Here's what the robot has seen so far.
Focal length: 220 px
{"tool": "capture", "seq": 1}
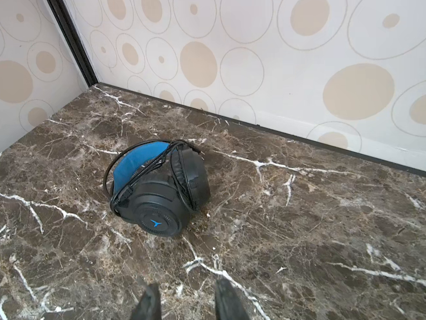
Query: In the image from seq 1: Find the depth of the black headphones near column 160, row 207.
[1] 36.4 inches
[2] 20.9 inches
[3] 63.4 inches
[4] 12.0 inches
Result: [4] 12.0 inches
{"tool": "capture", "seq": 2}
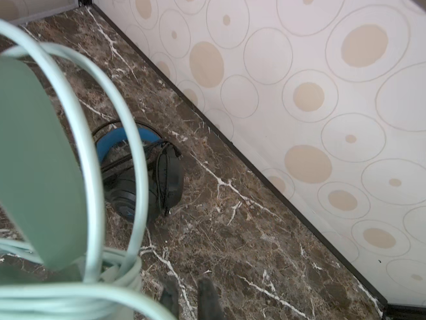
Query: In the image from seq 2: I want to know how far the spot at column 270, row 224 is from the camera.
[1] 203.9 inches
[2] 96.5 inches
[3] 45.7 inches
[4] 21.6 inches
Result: [4] 21.6 inches
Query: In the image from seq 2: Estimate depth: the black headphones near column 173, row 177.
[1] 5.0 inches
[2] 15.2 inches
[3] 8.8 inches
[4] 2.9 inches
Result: [2] 15.2 inches
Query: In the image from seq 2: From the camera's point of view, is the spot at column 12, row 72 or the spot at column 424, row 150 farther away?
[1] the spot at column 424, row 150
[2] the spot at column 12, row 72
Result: [1] the spot at column 424, row 150
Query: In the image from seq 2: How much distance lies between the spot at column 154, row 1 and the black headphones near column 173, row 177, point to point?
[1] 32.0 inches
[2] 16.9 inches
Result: [2] 16.9 inches
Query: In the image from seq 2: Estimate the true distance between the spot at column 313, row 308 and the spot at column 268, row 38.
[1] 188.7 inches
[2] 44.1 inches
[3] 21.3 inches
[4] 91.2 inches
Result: [3] 21.3 inches
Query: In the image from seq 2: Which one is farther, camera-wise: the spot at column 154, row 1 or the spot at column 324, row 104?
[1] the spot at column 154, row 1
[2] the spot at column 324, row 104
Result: [1] the spot at column 154, row 1
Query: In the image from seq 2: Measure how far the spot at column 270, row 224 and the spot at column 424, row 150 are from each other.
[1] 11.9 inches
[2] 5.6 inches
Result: [1] 11.9 inches
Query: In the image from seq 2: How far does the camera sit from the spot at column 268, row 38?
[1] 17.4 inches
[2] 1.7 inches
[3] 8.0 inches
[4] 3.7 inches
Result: [1] 17.4 inches
